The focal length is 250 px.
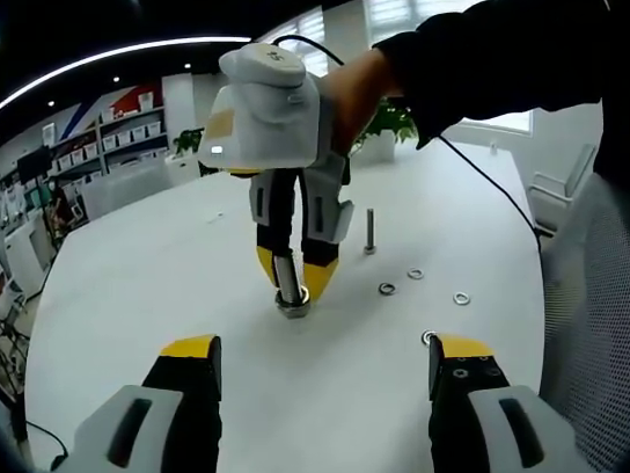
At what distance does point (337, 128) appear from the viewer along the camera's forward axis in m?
0.16

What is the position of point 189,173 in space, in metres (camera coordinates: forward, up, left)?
(2.357, 0.681, 1.372)

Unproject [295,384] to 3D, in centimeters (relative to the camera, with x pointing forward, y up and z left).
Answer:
(16.0, -11.1, 1.5)

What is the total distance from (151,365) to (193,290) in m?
0.12

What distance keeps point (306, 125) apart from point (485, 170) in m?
0.88

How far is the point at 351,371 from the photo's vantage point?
166mm

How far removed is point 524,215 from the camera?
1.200 ft

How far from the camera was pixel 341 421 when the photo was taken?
129 mm

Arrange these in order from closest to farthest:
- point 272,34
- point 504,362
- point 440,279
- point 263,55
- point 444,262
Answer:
point 263,55, point 504,362, point 440,279, point 444,262, point 272,34

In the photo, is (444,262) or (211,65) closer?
(444,262)

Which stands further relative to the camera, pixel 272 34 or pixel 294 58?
pixel 272 34

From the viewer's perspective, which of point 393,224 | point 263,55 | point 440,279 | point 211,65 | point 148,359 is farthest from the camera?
point 211,65

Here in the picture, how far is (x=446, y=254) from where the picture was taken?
29.3 cm

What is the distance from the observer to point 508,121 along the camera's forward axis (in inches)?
54.75

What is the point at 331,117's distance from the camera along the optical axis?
14.8cm

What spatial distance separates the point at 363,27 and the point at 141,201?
2774 millimetres

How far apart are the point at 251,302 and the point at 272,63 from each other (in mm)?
225

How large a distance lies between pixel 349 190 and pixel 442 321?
429 mm

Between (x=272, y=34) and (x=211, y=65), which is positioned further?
(x=211, y=65)

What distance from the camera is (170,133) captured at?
376.4cm

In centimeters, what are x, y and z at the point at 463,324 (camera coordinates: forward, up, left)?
(18.7, -8.2, -13.8)

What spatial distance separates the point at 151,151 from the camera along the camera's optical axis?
3511 mm

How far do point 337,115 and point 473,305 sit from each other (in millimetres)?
218
